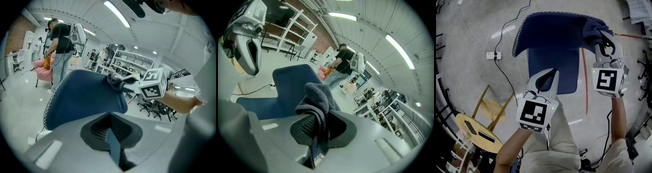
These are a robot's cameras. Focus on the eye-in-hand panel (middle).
Tell me if the backrest at pixel [294, 84] is nearer to the camera than 0.4 m. Answer: Yes.
Which of pixel [297, 58] and the cloth at pixel [317, 101] is the camera farther from? Answer: Pixel [297, 58].
Could you figure out which of pixel [297, 53] and pixel [294, 71] is farther away? Answer: Pixel [297, 53].
Which is the closer of the two, pixel [297, 89] or pixel [364, 48]? Answer: Pixel [297, 89].
Of pixel [304, 62] and pixel [285, 56], which one is farther from the camera? Answer: Pixel [304, 62].
I'm wondering how far the backrest at pixel [294, 84] is from the cloth at pixel [317, 101]. Answer: 0.15 m.
How far off is pixel [297, 89] from pixel [304, 62]? Answer: 2.92 m.
